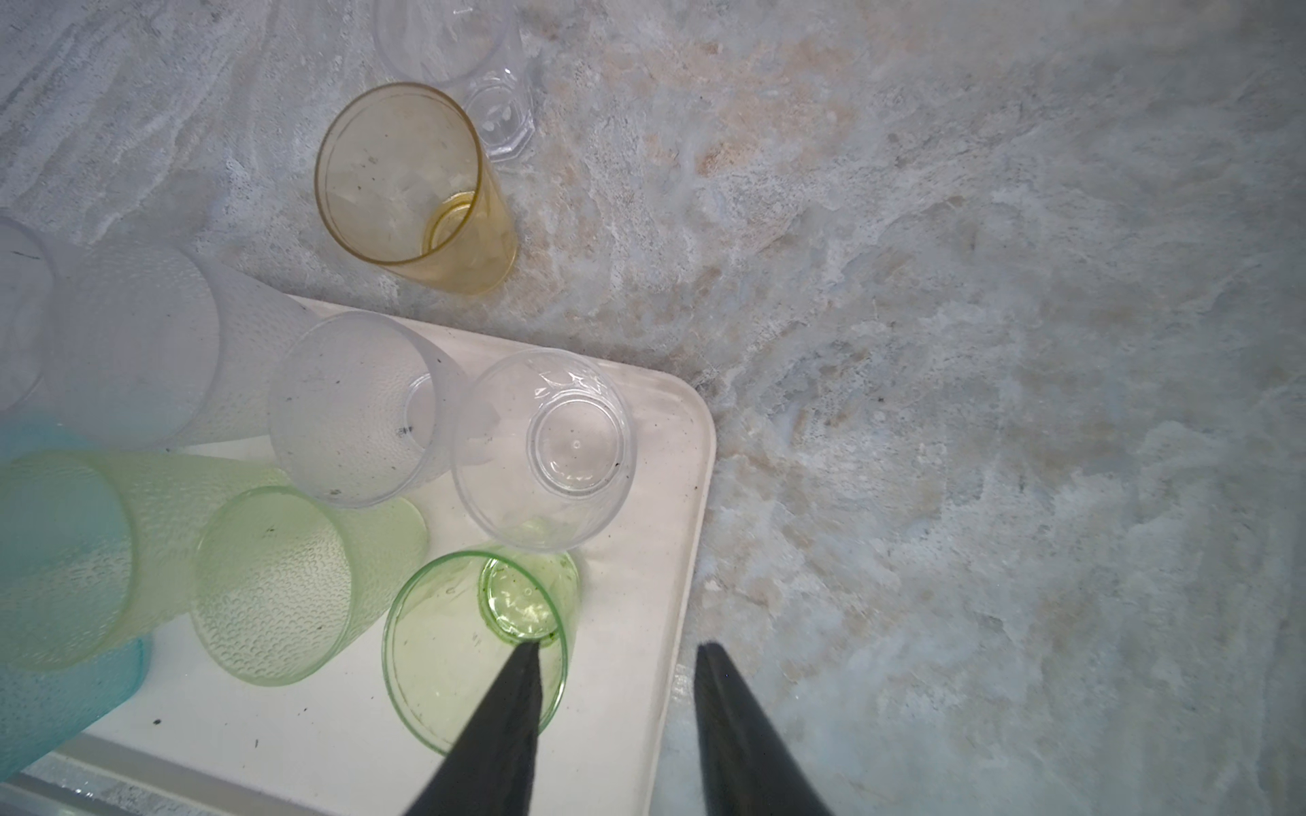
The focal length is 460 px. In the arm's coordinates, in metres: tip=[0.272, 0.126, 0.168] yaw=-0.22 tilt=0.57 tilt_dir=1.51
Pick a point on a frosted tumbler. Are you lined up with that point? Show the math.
Frosted tumbler: at (369, 389)
Spot straight below the gripper: (642, 534)
Offset right in the image: about -0.105 m
Offset up in the image: about 0.066 m
Image right, in the arm's axes = (cos(yaw), sin(yaw)) = (cos(-0.22), sin(-0.22)) = (0.976, -0.218)
Image up, in the arm's axes = (-sin(yaw), cos(yaw)) = (0.218, 0.976)
Move = offset right * image right + offset up * image up = -0.105 * (0.976, -0.218) + 0.066 * (0.218, 0.976) = (-0.088, 0.087) m
New position = tip + move = (0.272, 0.126) + (-0.088, 0.087) = (0.184, 0.213) m
Length of the move = sqrt((-0.088)^2 + 0.087^2) = 0.124 m
Lined up (within 0.02 m)? 0.124 >= 0.02, so no
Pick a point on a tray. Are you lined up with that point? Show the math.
Tray: at (310, 746)
Spot straight below the gripper: (642, 534)
Offset right in the image: about -0.189 m
Offset up in the image: about -0.115 m
Image right, in the arm's axes = (cos(yaw), sin(yaw)) = (cos(-0.22), sin(-0.22)) = (0.976, -0.218)
Image up, in the arm's axes = (-sin(yaw), cos(yaw)) = (0.218, 0.976)
Move = offset right * image right + offset up * image up = -0.189 * (0.976, -0.218) + (-0.115) * (0.218, 0.976) = (-0.210, -0.071) m
New position = tip + move = (0.272, 0.126) + (-0.210, -0.071) = (0.062, 0.055) m
Length of the move = sqrt((-0.210)^2 + (-0.071)^2) = 0.222 m
Lined up (within 0.02 m)? 0.222 >= 0.02, so no
